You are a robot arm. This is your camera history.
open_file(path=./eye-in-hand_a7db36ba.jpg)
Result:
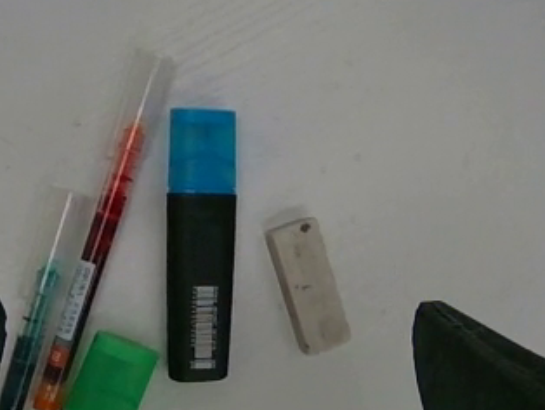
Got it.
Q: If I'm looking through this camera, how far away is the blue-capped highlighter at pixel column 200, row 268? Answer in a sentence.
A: From the lens, the blue-capped highlighter at pixel column 200, row 268 is about 10.1 inches away.
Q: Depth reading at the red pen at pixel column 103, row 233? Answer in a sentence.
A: The picture puts the red pen at pixel column 103, row 233 at a depth of 9.8 inches.
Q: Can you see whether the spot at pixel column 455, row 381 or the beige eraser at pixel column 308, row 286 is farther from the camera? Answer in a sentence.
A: In terms of distance to the camera, between the spot at pixel column 455, row 381 and the beige eraser at pixel column 308, row 286 the larger belongs to the beige eraser at pixel column 308, row 286.
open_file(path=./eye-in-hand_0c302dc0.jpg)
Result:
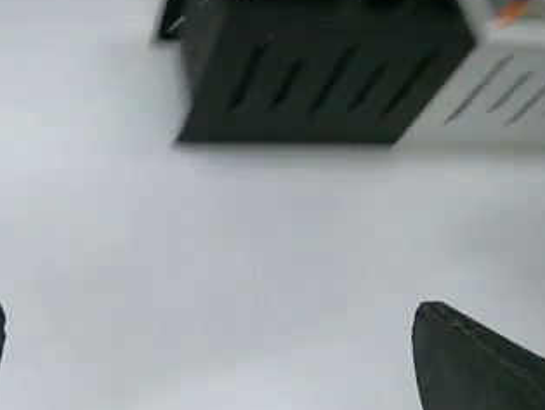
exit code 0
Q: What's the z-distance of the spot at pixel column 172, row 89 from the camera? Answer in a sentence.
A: The spot at pixel column 172, row 89 lies at roughly 20.6 inches from the camera.
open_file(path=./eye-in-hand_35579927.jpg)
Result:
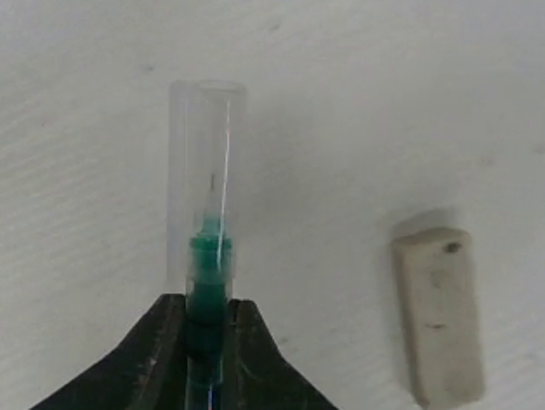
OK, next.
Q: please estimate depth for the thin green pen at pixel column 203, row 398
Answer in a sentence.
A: The range from the camera to the thin green pen at pixel column 203, row 398 is 5.7 inches.
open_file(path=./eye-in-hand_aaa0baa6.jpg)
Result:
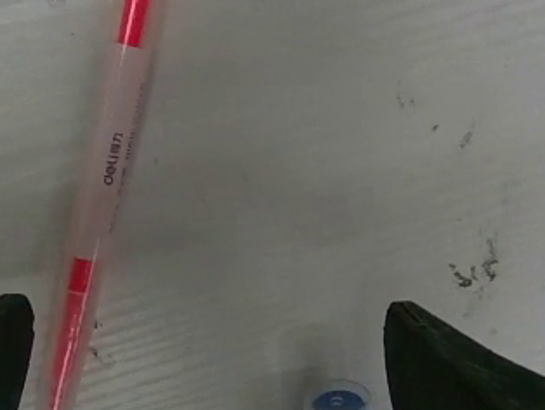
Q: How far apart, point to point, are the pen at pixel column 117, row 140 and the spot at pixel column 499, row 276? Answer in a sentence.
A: The distance of the pen at pixel column 117, row 140 from the spot at pixel column 499, row 276 is about 4.3 inches.
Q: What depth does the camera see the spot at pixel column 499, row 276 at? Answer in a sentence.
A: From the lens, the spot at pixel column 499, row 276 is about 7.4 inches away.
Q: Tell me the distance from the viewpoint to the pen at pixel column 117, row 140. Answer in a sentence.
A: Seen from the camera, the pen at pixel column 117, row 140 lies at a depth of 6.2 inches.
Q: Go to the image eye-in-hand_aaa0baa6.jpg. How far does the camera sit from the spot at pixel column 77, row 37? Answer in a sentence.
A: The distance from the camera to the spot at pixel column 77, row 37 is 5.9 inches.
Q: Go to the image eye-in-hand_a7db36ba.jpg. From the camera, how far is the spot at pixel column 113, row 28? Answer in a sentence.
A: The z-distance from the camera to the spot at pixel column 113, row 28 is 10.2 inches.
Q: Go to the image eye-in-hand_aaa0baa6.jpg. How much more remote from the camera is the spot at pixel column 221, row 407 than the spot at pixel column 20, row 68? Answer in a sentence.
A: The spot at pixel column 221, row 407 sits deeper in the scene than the spot at pixel column 20, row 68, by 1.3 inches.
